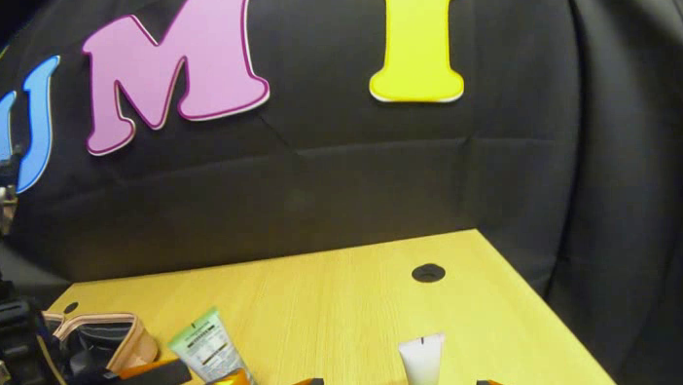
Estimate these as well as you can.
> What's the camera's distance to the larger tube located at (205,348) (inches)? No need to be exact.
9 in, roughly.
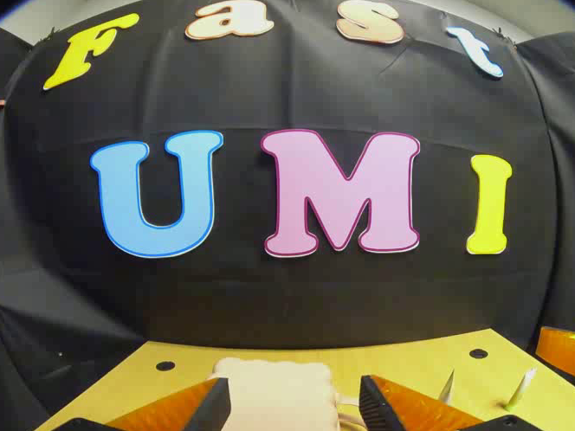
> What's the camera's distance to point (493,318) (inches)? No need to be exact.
24 in, roughly.
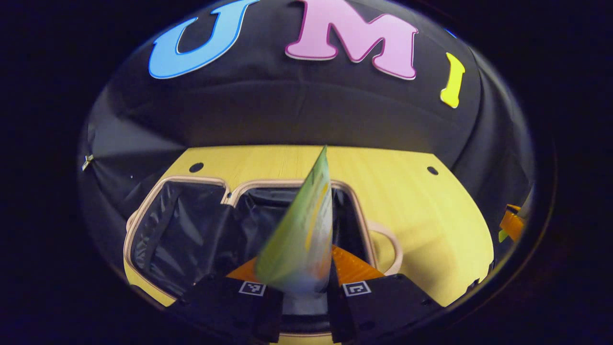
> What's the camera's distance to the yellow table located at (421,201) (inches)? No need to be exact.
12 in, roughly.
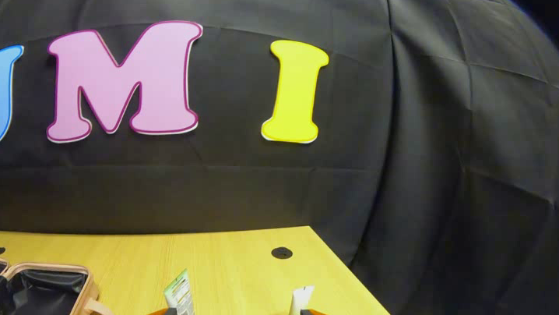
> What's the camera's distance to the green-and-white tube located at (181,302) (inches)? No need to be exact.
10 in, roughly.
